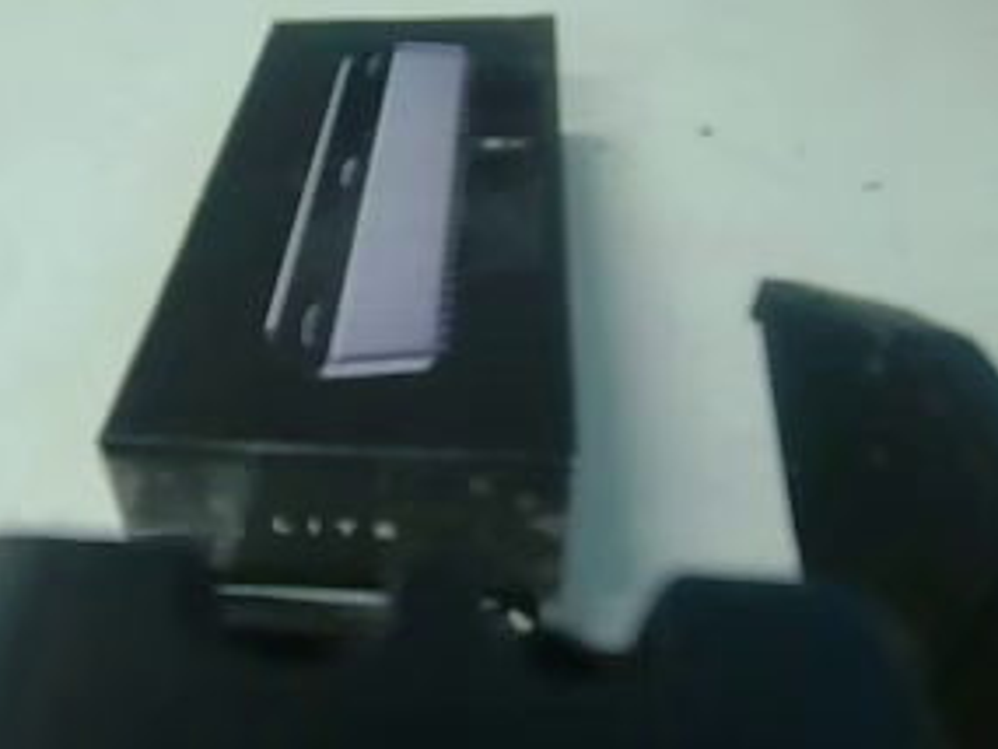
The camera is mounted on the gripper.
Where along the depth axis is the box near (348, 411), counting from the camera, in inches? 4.8
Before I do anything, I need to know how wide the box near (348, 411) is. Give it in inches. 2.1
